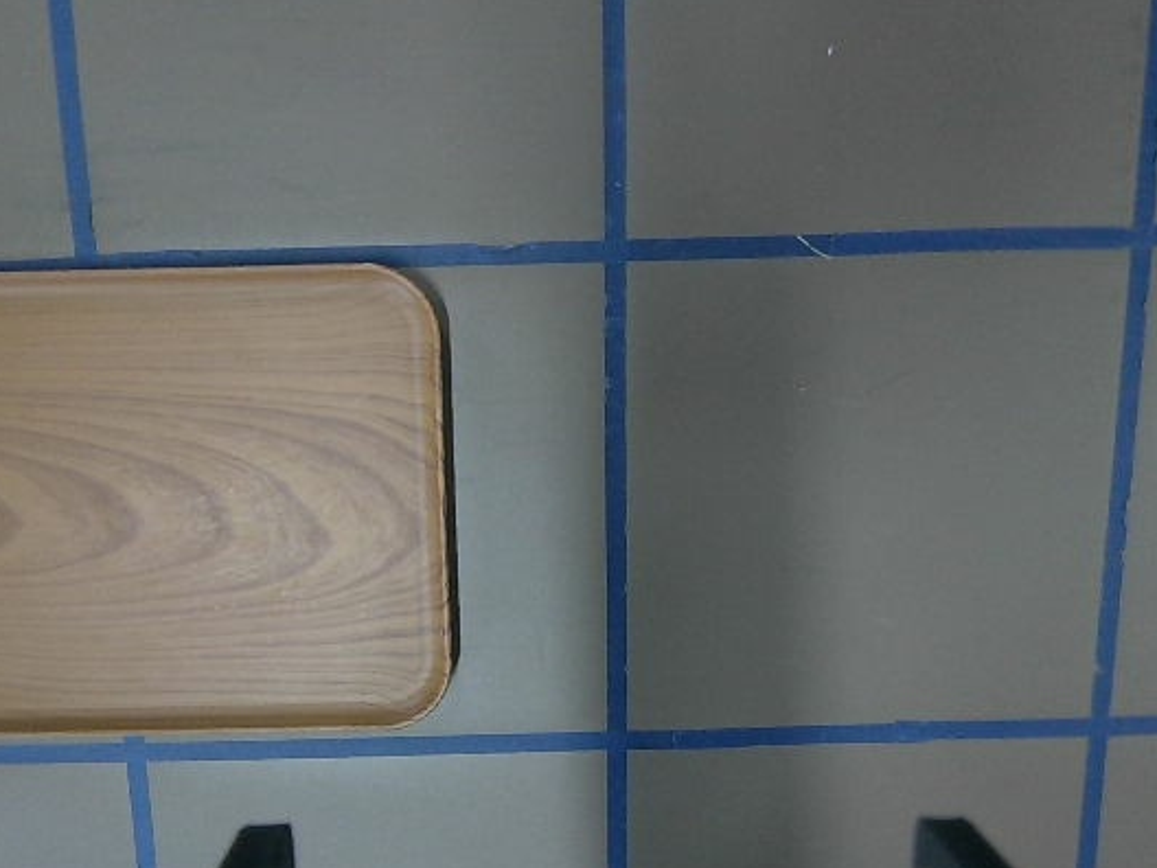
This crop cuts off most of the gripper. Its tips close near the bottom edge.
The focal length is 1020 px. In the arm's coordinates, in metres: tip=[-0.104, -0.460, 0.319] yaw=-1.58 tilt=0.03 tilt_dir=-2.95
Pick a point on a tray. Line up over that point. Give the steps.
Tray: pixel (125, 500)
Going straight down, the gripper lands at: (545, 505)
Error right in the picture ≈ -0.201 m
Error up in the picture ≈ 0.007 m
Picture right, in the arm's axes = (cos(yaw), sin(yaw)) = (cos(-1.58), sin(-1.58)) = (-0.009, -1.000)
Picture up, in the arm's axes = (-sin(yaw), cos(yaw)) = (1.000, -0.009)
Move = error right × picture right + error up × picture up = -0.201 × (-0.009, -1.000) + 0.007 × (1.000, -0.009) = (0.009, 0.201) m
New position = tip + move = (-0.104, -0.460) + (0.009, 0.201) = (-0.095, -0.259) m
Distance to move = √(0.009² + 0.201²) = 0.201 m
Lined up before moving (within 0.02 m)? 0.201 ≥ 0.02, so no
